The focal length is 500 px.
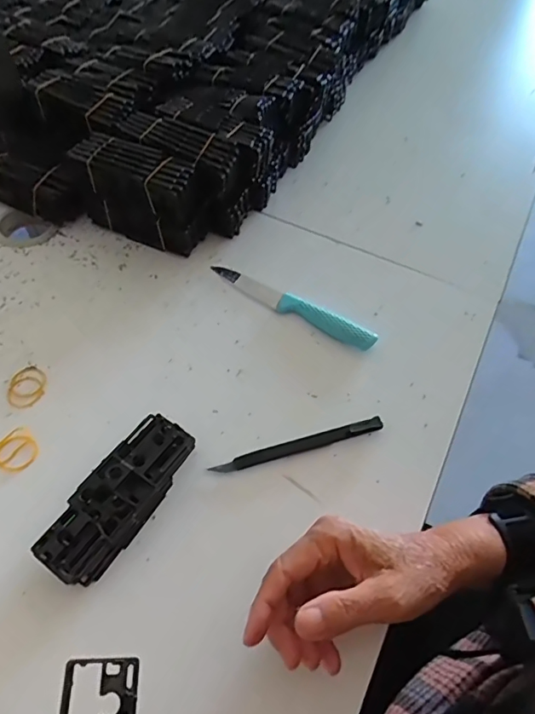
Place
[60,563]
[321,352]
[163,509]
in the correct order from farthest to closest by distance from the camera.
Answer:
[321,352], [163,509], [60,563]

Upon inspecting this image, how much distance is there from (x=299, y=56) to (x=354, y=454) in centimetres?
50.2

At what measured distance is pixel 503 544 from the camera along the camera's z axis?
0.33 m

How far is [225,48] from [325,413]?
1.629 feet

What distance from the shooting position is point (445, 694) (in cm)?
39.2

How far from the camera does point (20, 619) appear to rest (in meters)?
0.33

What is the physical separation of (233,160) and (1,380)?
0.990 feet

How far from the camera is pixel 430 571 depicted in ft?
0.98

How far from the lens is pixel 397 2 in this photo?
0.83m

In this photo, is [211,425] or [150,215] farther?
[150,215]

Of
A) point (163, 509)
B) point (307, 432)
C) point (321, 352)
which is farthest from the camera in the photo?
point (321, 352)

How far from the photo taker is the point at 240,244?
0.64 metres

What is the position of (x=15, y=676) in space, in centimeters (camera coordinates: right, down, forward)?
(-15.8, 20.0, 31.4)

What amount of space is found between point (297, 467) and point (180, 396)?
11.9 cm

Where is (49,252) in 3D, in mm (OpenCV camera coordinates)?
(-232, -111, 536)

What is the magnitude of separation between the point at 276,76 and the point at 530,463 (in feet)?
4.12

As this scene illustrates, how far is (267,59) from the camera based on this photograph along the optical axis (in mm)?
620

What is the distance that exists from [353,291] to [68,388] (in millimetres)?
338

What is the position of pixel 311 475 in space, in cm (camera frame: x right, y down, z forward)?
(3.5, 9.4, 39.8)

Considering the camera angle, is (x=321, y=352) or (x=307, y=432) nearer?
(x=307, y=432)

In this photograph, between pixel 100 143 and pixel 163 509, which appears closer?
pixel 163 509

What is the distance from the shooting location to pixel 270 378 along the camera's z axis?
44.9 centimetres

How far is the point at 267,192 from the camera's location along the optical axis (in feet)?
1.89
